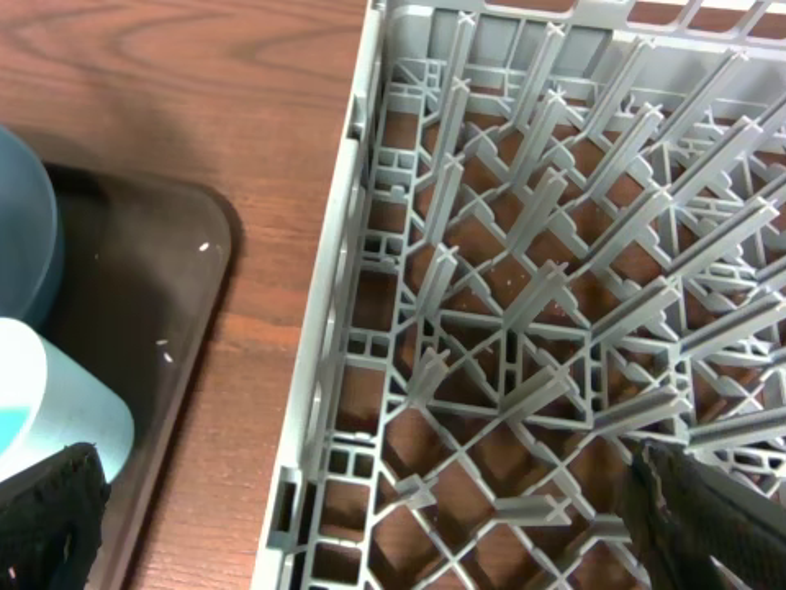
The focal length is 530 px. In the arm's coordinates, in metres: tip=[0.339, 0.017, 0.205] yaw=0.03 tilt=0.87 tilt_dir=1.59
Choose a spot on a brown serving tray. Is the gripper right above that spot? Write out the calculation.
Brown serving tray: pixel (143, 222)
Where the gripper would land: (352, 526)
Gap right in the picture ≈ -0.143 m
Gap up in the picture ≈ 0.186 m
Picture right, in the arm's axes = (cos(yaw), sin(yaw)) = (cos(0.03), sin(0.03)) = (1.000, 0.030)
Picture up, in the arm's axes = (-sin(yaw), cos(yaw)) = (-0.030, 1.000)
Move = gap right × picture right + gap up × picture up = -0.143 × (1.000, 0.030) + 0.186 × (-0.030, 1.000) = (-0.149, 0.182) m
New position = tip + move = (0.339, 0.017) + (-0.149, 0.182) = (0.190, 0.199) m
Length of the move = √((-0.149)² + 0.182²) = 0.235 m
Lined up (within 0.02 m)? 0.235 ≥ 0.02, so no
